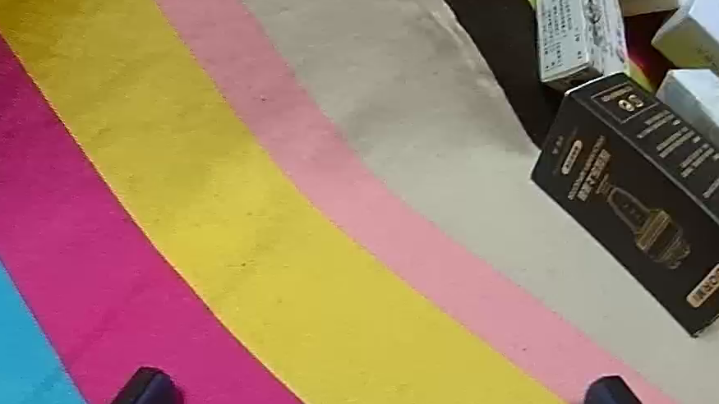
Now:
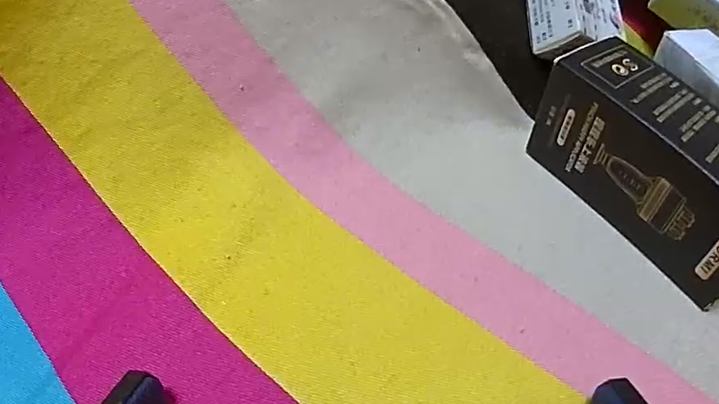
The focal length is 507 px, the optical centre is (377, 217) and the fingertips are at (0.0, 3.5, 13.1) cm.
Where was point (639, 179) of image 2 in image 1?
[638, 210]
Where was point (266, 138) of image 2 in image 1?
[283, 150]
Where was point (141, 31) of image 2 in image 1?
[167, 34]
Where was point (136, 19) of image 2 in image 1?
[163, 21]
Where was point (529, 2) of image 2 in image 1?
[540, 32]
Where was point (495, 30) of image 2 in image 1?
[507, 59]
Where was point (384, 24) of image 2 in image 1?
[403, 46]
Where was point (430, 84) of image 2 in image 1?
[444, 109]
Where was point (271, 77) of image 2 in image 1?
[292, 91]
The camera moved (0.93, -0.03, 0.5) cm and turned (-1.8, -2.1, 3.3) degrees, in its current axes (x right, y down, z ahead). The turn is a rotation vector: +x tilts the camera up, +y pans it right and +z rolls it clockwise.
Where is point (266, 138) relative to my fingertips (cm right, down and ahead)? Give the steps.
In image 1: (283, 150)
Lens distortion: small
With the camera's turn undone = (283, 150) rotated by (1.8, 2.1, -3.3) degrees = (298, 139)
Shift in x = 298 - 266 = 32 px
Pixels from centre = 298 - 377 = -79 px
Depth = (focal length * move right - pixels from centre * move ahead) / shift = (507 * 0.93 - (-79) * 0.5) / 32 = (471.51 - (-39.5)) / 32 = 511.01 / 32 = 16.0 cm
Right of the camera = (x - centre x) * depth / focal length = (266 - 377) * 16.0 / 507 = -3.5 cm
Down from the camera = (y - centre y) * depth / focal length = (138 - 217) * 16.0 / 507 = -2.5 cm
From the fingertips = (right, down, depth) - fingertips = (-3.5, -2.5, 16.0) - (0.0, 3.5, 13.1) = (-3.5, -6.0, 2.9) cm
Would the fingertips close on that exact spot? no
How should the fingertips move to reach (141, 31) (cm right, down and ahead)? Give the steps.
In image 1: (167, 34)
Lens distortion: too large to triangulate
Depth by eye ≈ 13.9 cm
Right of the camera ≈ -7.4 cm
Down from the camera ≈ -5.8 cm
From the fingertips = (right, down, depth) - fingertips = (-7.4, -5.8, 13.9) - (0.0, 3.5, 13.1) = (-7.4, -9.3, 0.8) cm
Would the fingertips close on that exact spot? no
